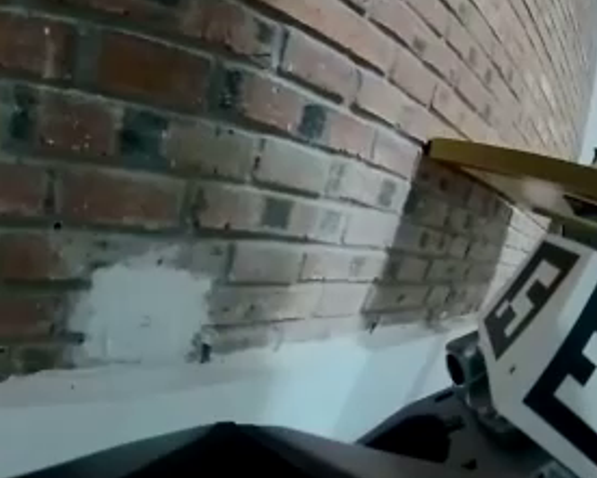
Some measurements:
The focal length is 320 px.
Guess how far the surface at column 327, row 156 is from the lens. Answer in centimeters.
41.8 centimeters
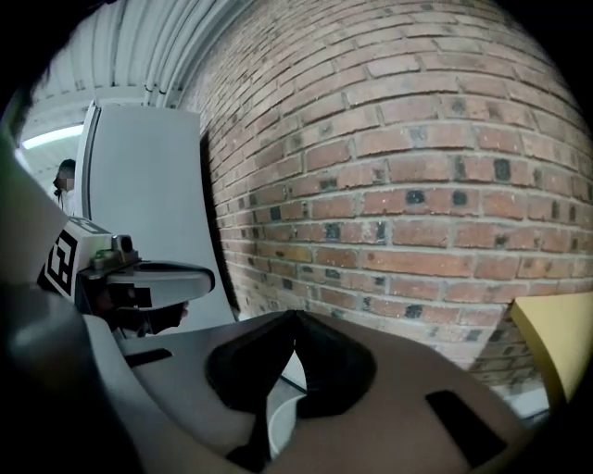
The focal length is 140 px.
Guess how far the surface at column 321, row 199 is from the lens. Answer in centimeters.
31.8 centimeters
